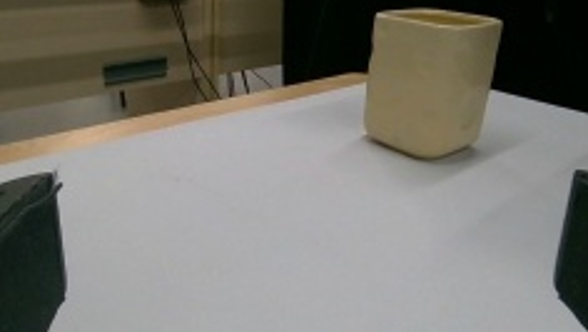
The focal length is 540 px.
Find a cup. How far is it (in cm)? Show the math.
Pixel: (429, 71)
Edges: (369, 74), (490, 92)
Size in pixels = sqrt((490 - 369)^2 + (92 - 74)^2) = 122 px
Actual size ≈ 9.7 cm
Distance from the camera = focal length * actual size / size in pixels = 540 * 9.7 / 122 = 42.9 cm
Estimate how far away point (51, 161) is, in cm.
42.0
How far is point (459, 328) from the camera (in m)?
0.26
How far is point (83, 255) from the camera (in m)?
0.30
